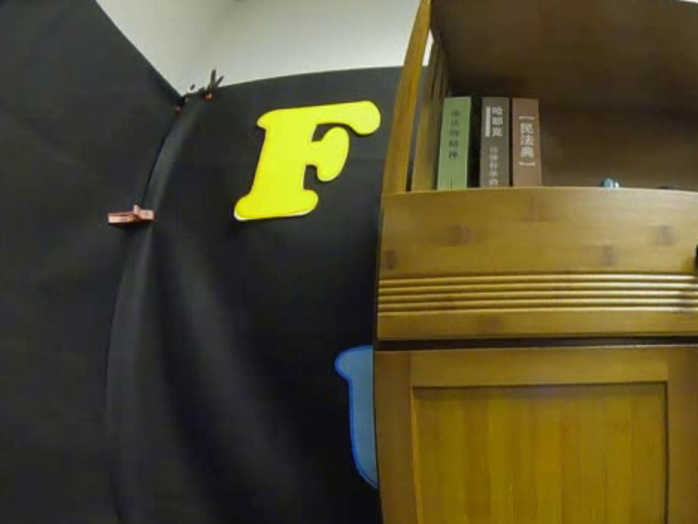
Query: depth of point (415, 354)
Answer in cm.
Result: 38.5
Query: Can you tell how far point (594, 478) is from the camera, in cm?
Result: 30.5
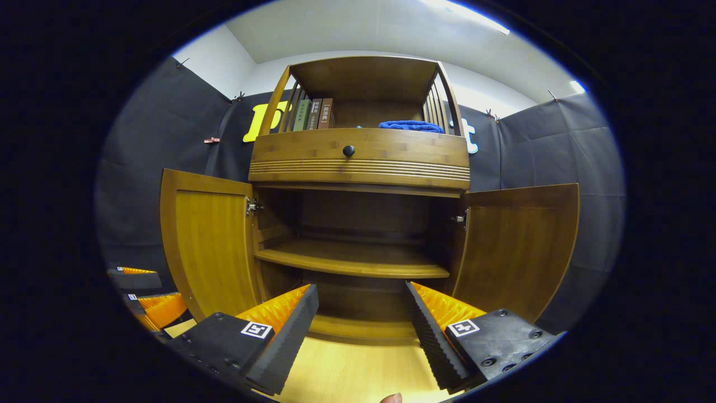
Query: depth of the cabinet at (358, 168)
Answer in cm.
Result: 36.8
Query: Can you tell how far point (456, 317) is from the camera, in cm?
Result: 7.5
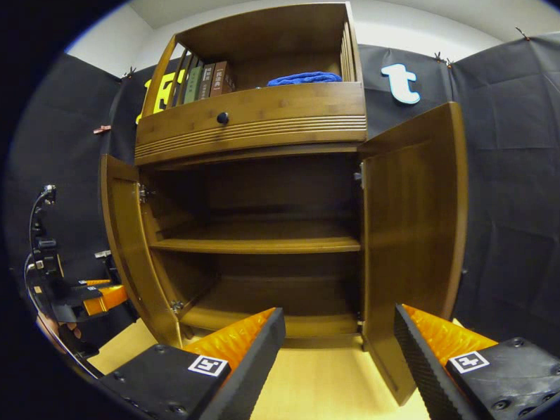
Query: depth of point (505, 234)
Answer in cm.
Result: 58.0
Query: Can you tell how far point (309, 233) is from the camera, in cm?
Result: 56.0
